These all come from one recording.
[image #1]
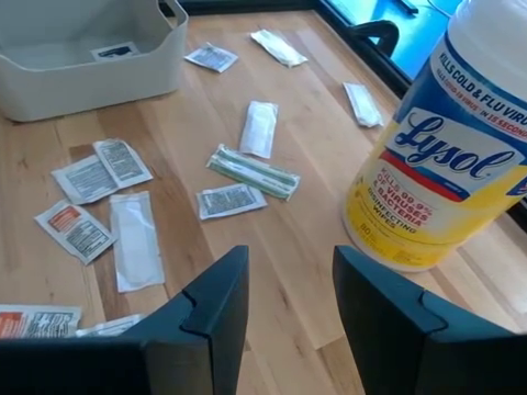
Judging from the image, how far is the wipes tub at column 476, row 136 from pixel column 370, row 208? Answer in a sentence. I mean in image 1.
Measured in 3D, the distance from the wipes tub at column 476, row 136 to pixel column 370, row 208 is 10.5 centimeters.

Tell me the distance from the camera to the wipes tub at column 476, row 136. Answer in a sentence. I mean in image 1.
From the lens, the wipes tub at column 476, row 136 is about 19.9 centimeters away.

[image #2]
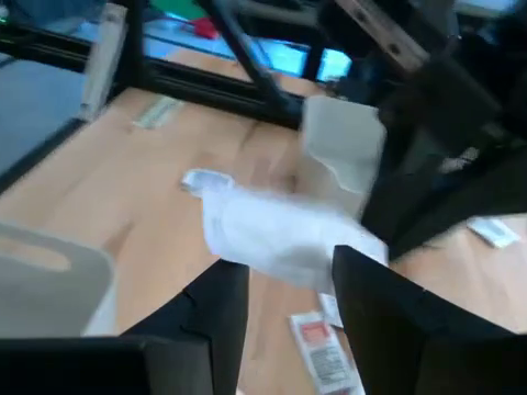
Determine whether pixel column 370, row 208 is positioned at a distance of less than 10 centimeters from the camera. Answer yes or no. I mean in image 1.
no

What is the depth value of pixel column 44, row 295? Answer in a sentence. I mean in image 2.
Along the camera's viewing axis, pixel column 44, row 295 is 25.0 centimeters out.

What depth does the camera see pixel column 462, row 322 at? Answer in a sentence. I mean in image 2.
Pixel column 462, row 322 sits 6.1 centimeters from the camera.

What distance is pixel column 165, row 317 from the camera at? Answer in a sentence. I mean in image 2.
The camera is separated from pixel column 165, row 317 by 6.3 centimeters.

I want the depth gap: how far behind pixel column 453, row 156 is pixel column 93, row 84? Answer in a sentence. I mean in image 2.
Measured from the camera, pixel column 93, row 84 sits behind pixel column 453, row 156 by 30.4 centimeters.

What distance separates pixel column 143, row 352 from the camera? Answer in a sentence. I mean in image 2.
Judging by eye, pixel column 143, row 352 is 3.5 centimeters from the camera.

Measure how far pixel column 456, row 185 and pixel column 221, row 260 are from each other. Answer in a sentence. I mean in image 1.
The vector from pixel column 456, row 185 to pixel column 221, row 260 has a length of 18.9 centimeters.

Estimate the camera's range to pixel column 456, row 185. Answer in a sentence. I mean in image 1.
The camera is separated from pixel column 456, row 185 by 22.4 centimeters.

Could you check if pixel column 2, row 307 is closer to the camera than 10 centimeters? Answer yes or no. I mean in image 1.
no

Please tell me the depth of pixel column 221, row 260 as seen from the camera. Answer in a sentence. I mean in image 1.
Pixel column 221, row 260 sits 9.3 centimeters from the camera.

